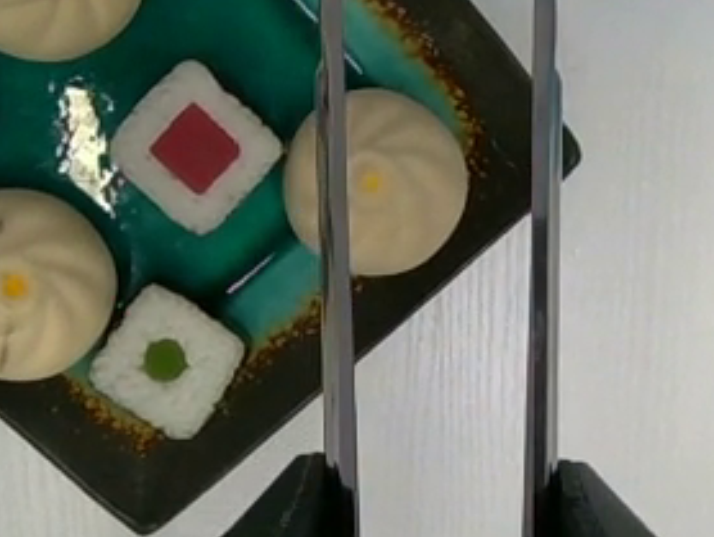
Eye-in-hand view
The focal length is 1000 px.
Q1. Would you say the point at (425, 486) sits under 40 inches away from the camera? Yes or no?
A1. Yes.

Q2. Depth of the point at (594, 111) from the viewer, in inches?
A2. 14.0

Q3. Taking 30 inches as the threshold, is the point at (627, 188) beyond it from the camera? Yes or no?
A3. No.

